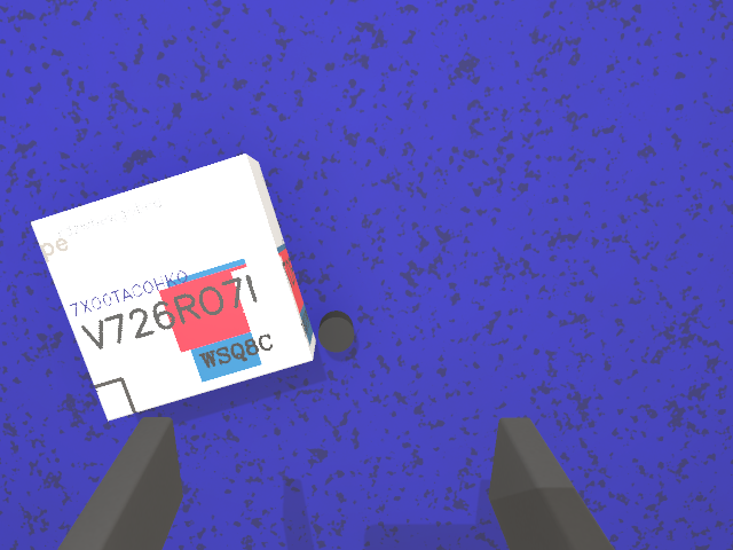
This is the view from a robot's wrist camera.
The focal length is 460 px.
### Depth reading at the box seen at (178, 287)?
16.7 cm

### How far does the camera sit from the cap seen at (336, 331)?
18.9 cm

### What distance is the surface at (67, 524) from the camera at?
20.6 cm

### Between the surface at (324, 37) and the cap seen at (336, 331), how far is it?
12.1 cm

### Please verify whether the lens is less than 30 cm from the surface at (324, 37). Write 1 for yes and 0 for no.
1

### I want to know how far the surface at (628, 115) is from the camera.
19.9 cm

